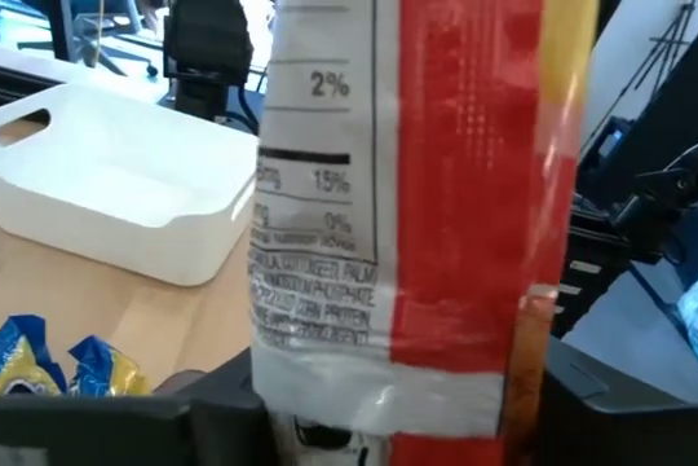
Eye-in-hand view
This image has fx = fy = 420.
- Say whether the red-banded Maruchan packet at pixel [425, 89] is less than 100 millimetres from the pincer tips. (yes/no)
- Yes.
